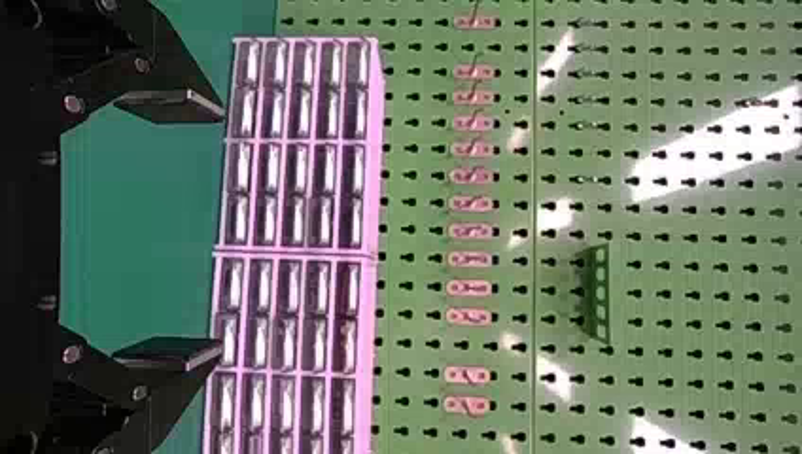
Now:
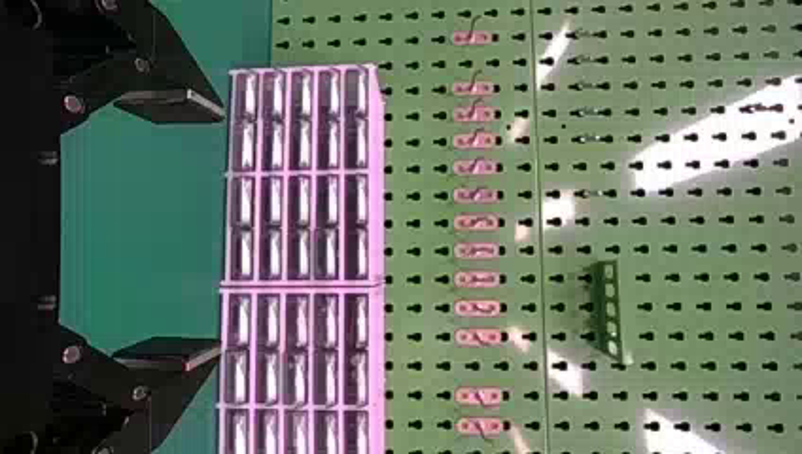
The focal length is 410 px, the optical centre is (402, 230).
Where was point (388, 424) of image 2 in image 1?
[375, 400]
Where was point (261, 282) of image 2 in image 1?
[255, 247]
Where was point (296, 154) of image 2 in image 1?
[295, 122]
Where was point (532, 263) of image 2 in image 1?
[525, 246]
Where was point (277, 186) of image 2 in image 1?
[275, 153]
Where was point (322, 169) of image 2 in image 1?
[320, 138]
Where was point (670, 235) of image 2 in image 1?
[662, 224]
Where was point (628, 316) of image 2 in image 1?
[618, 302]
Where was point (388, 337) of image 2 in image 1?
[379, 313]
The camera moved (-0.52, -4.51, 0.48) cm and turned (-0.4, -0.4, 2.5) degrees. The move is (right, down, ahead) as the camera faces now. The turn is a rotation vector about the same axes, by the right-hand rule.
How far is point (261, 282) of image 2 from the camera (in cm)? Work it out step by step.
Match in image 1: (255, 247)
Lens distortion: small
Corrected for the turn = (255, 247) rotated by (0.4, 0.4, -2.5) degrees = (259, 250)
Disparity in y = 250 − 282 = -32 px
Pixels from centre = 250 − 230 = 20 px
Depth = (focal length × move down − pixels from centre × move ahead) / disparity = (410 × (-4.51) − 20 × 0.48) / (-32) = (-1849.1 − 9.6) / (-32) = -1858.7 / (-32) = 58.1 cm
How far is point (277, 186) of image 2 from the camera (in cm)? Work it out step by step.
Match in image 1: (275, 153)
Lens distortion: small
Corrected for the turn = (275, 153) rotated by (0.4, 0.4, -2.5) degrees = (275, 156)
Disparity in y = 156 − 186 = -30 px
Pixels from centre = 156 − 230 = -74 px
Depth = (focal length × move down − pixels from centre × move ahead) / disparity = (410 × (-4.51) − (-74) × 0.48) / (-30) = (-1849.1 − (-35.52)) / (-30) = -1813.58 / (-30) = 60.5 cm
